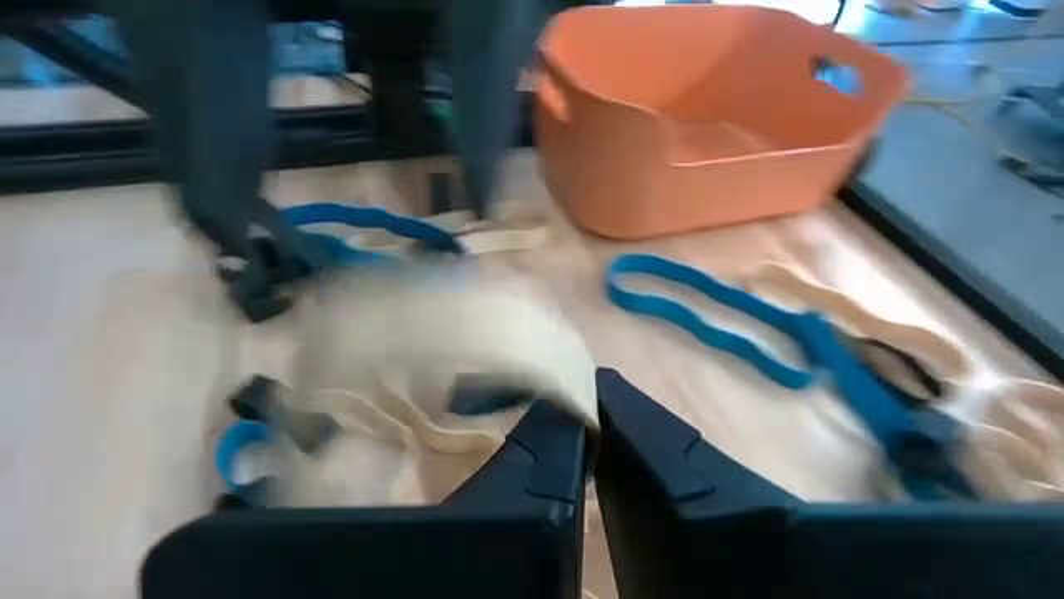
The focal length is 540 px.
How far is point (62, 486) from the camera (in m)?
0.253
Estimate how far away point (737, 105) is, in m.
0.543
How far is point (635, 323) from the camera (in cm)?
36.2
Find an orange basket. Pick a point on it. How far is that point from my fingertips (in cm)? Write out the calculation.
Where the fingertips would meet: at (592, 392), depth: about 10.9 cm
Orange basket: at (700, 135), depth: about 54.1 cm
Forward = object depth - fingertip depth = 54.1 - 10.9 = 43.2 cm
Right of the fingertips: about 15.0 cm
Down from the fingertips: about -18.4 cm
Distance = sqrt(forward^2 + right^2 + down^2) = sqrt(43.2^2 + 15.0^2 + (-18.4)^2) = 49.3 cm
